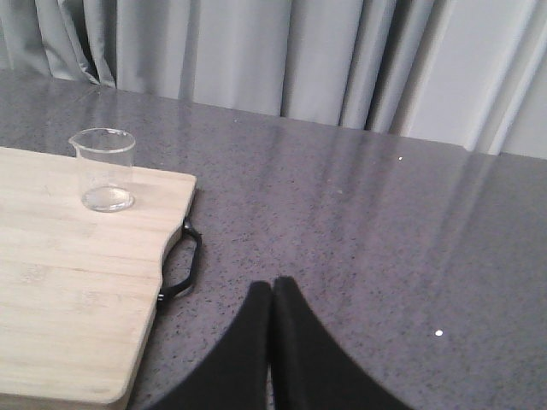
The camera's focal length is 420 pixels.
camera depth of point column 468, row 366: 31 centimeters
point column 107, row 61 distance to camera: 72 centimeters
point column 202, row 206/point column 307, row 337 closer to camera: point column 307, row 337
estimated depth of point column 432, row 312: 36 centimeters
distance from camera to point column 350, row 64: 74 centimeters
